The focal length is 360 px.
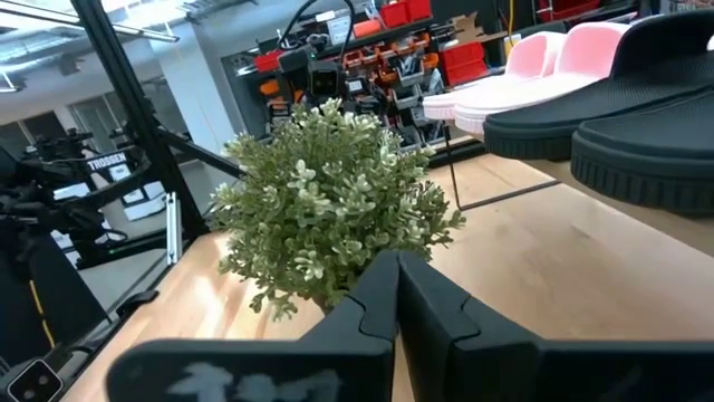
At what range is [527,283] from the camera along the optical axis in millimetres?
361

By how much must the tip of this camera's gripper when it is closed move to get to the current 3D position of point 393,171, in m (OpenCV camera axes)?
(0.015, -0.041, 0.155)

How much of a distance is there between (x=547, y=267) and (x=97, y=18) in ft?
2.614

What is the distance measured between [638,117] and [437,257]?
0.292 metres

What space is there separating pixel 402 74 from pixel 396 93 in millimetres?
115

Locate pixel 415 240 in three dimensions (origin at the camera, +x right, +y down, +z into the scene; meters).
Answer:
(0.039, 0.026, 0.248)

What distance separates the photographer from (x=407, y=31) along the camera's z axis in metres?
2.100

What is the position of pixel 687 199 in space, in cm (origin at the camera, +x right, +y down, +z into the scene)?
(12.6, -0.1, 13.7)

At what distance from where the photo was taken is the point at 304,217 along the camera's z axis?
9.35 inches

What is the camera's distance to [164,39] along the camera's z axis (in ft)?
13.835

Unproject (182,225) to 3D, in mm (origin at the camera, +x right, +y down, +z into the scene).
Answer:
(-363, 46, 744)

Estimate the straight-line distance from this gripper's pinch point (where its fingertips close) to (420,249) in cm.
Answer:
14.9

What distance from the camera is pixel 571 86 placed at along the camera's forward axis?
0.980ft

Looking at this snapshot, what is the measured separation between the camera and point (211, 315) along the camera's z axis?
18.67 inches

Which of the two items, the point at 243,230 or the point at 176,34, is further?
the point at 176,34

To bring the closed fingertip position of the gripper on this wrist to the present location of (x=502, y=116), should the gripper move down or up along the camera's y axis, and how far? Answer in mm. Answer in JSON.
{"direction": "up", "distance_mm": 82}

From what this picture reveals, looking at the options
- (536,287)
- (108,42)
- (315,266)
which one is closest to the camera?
(315,266)

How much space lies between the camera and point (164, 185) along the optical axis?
717 mm

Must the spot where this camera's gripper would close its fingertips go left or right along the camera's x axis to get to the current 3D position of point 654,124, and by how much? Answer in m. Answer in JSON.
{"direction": "right", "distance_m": 0.131}

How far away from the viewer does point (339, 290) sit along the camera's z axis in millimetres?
240

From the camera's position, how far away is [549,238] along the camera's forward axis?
420 millimetres

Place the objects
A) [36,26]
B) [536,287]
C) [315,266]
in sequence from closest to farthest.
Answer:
[315,266] < [536,287] < [36,26]

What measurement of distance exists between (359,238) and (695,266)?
30.9 cm

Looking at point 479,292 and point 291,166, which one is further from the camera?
point 479,292

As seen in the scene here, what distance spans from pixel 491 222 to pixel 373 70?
187.9 cm

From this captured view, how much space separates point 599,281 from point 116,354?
0.550 metres

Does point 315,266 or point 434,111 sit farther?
point 434,111
